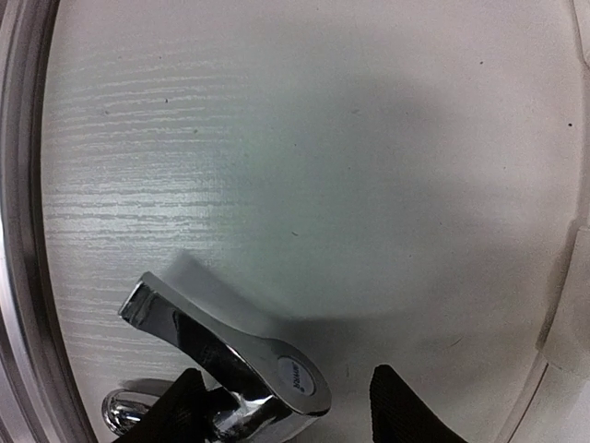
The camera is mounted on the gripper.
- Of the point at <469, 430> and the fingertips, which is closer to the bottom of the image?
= the point at <469, 430>
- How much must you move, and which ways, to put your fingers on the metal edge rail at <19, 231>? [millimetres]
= left: 104, up: 44, forward: 19
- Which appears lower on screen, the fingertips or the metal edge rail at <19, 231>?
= the fingertips
